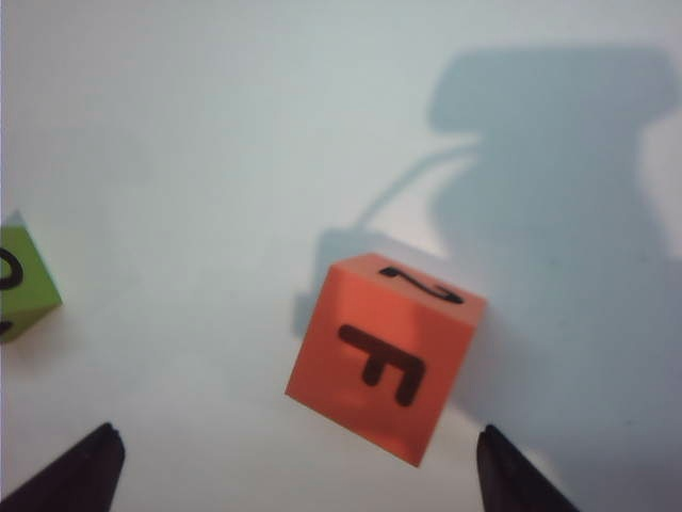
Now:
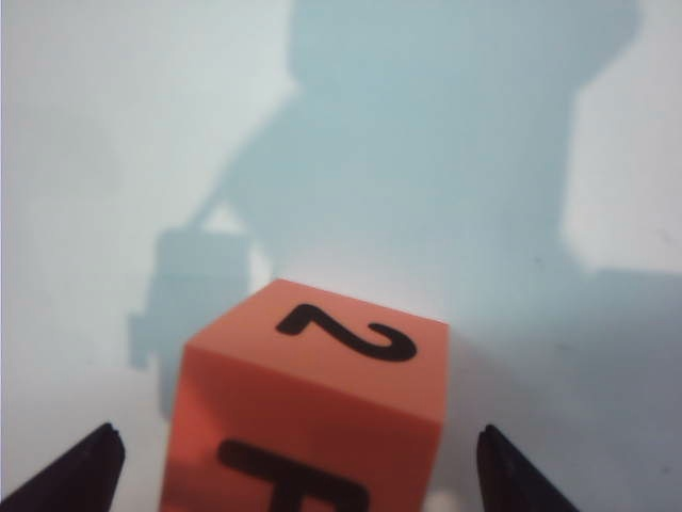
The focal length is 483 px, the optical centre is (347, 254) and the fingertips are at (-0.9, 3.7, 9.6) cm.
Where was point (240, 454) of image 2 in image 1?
[351, 334]
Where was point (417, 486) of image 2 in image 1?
[455, 363]
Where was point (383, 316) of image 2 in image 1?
[443, 285]
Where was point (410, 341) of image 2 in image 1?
[460, 298]
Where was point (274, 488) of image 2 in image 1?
[369, 357]
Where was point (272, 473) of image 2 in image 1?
[369, 347]
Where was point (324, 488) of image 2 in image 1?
[399, 360]
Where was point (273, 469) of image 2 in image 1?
[370, 345]
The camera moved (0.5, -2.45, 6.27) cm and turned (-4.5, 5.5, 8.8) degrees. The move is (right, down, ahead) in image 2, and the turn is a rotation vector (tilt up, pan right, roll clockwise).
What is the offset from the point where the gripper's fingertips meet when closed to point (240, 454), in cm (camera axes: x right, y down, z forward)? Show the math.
In image 1: (351, 334)
Lens distortion: small
Without the rotation = (351, 334) rotated by (4.5, -5.5, -8.8) degrees = (314, 298)
Shift in y = 298 - 454 = -156 px
Pixels from centre = 298 - 254 = 44 px
Depth = (focal length * move down - pixels from centre * move ahead) / shift = (483 * (-2.45) - 44 * 6.27) / (-156) = (-1183.35 - 275.88) / (-156) = -1459.23 / (-156) = 9.4 cm
Right of the camera = (x - centre x) * depth / focal length = (240 - 347) * 9.4 / 483 = -2.1 cm
Down from the camera = (y - centre y) * depth / focal length = (454 - 254) * 9.4 / 483 = 3.9 cm
Offset = (right, down, depth) - fingertips = (-2.1, 3.9, 9.4) - (-0.9, 3.7, 9.6) = (-1.2, 0.2, -0.2) cm
Is that point where the fingertips would close? yes
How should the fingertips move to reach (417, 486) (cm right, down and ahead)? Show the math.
In image 1: (455, 363)
Lens distortion: small
Without the rotation = (455, 363) rotated by (4.5, -5.5, -8.8) degrees = (418, 309)
Shift in y = 309 - 486 = -177 px
Pixels from centre = 309 - 254 = 55 px
Depth = (focal length * move down - pixels from centre * move ahead) / shift = (483 * (-2.45) - 55 * 6.27) / (-177) = (-1183.35 - 344.85) / (-177) = -1528.2 / (-177) = 8.6 cm
Right of the camera = (x - centre x) * depth / focal length = (417 - 347) * 8.6 / 483 = 1.2 cm
Down from the camera = (y - centre y) * depth / focal length = (486 - 254) * 8.6 / 483 = 4.1 cm
Offset = (right, down, depth) - fingertips = (1.2, 4.1, 8.6) - (-0.9, 3.7, 9.6) = (2.1, 0.4, -1.0) cm
Is that point where the fingertips would close? maybe
